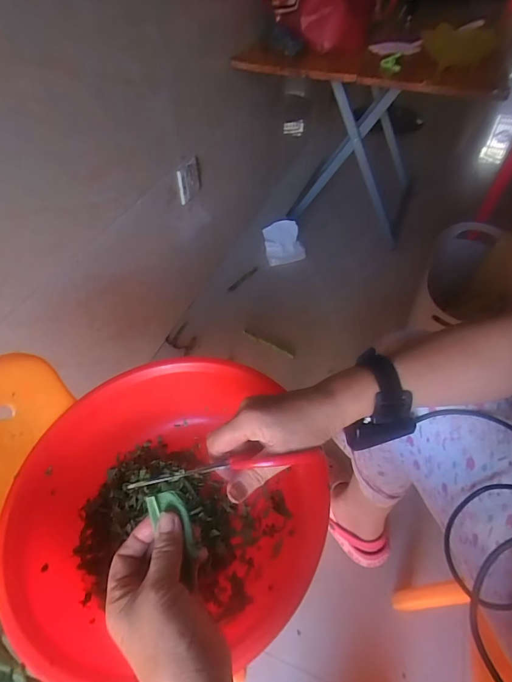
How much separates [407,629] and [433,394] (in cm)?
56.1

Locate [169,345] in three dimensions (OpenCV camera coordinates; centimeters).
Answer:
(-25.6, 1.4, 116.3)

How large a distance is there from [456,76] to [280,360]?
3.357 feet

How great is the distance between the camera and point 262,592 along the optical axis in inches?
18.22

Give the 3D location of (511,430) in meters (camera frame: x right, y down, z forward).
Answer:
(0.266, 0.094, 0.407)

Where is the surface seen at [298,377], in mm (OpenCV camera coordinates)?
(123, 104, 1123)

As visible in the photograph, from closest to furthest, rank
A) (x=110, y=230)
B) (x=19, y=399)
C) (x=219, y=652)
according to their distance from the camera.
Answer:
(x=219, y=652), (x=19, y=399), (x=110, y=230)

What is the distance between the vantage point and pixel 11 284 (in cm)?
60.9

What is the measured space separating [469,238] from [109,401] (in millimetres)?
961

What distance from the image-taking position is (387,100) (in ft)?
4.441

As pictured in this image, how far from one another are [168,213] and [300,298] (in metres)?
0.863

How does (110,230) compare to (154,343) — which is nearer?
(110,230)

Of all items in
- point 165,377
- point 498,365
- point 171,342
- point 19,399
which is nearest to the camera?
point 498,365

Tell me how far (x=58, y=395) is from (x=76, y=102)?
0.581 m

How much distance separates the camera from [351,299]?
186.4cm

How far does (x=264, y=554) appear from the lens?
0.493m

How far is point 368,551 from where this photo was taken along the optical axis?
0.719m

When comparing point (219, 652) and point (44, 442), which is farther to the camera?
point (44, 442)

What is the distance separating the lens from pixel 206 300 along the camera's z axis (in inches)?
56.40

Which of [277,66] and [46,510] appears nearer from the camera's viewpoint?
[46,510]

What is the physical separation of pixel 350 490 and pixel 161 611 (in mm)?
506

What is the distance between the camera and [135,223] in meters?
0.948

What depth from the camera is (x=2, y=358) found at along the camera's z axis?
471 mm
